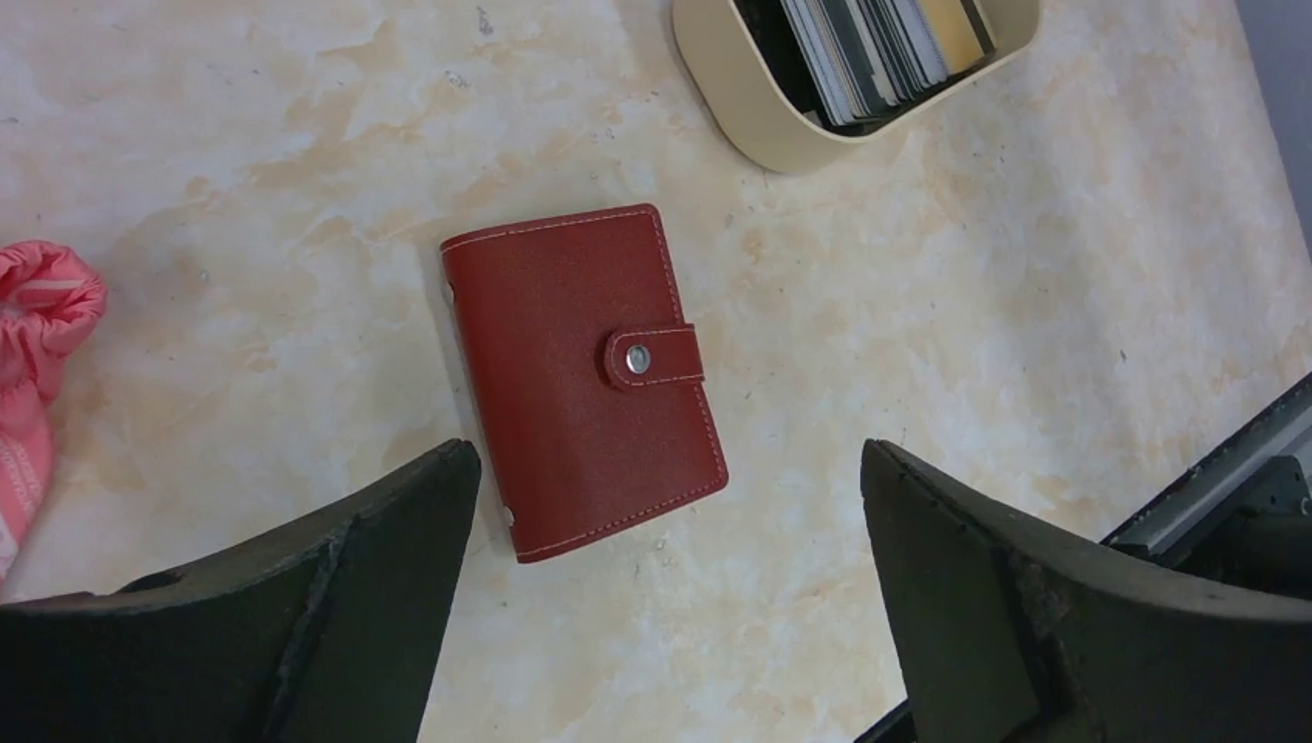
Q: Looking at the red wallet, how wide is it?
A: 77 mm
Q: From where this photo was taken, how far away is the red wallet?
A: 218 mm
